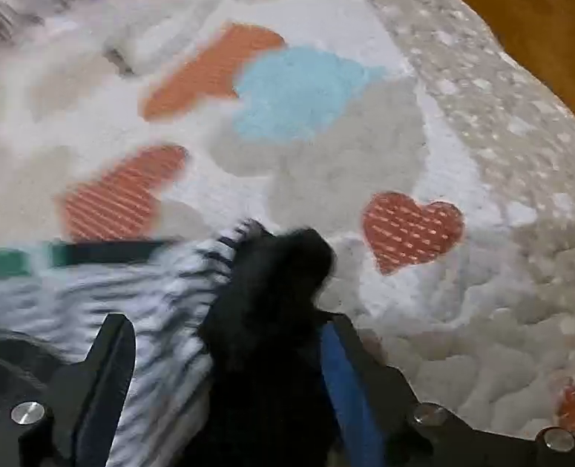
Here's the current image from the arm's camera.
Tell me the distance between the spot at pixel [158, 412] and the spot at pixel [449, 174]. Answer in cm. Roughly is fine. 16 cm
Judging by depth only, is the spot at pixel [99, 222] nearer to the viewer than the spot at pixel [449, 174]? no
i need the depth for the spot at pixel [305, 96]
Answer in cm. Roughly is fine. 27 cm
